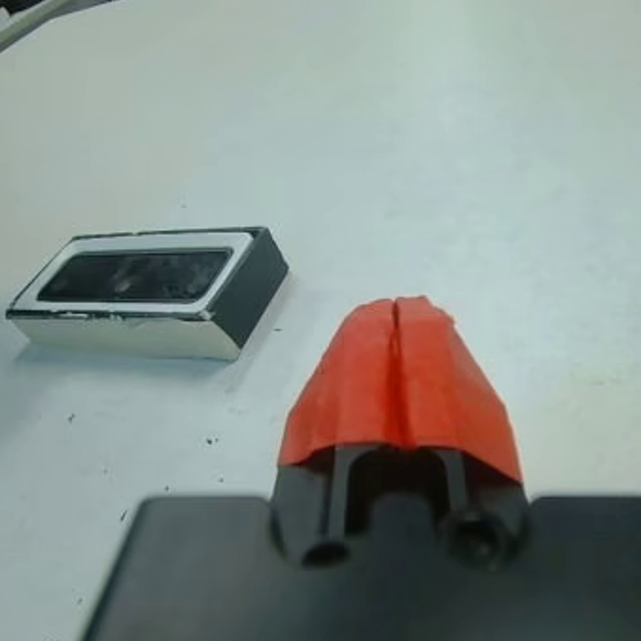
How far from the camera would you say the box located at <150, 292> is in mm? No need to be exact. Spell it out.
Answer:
two hundred four millimetres
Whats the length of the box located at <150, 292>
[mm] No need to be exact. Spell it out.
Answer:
one hundred five millimetres
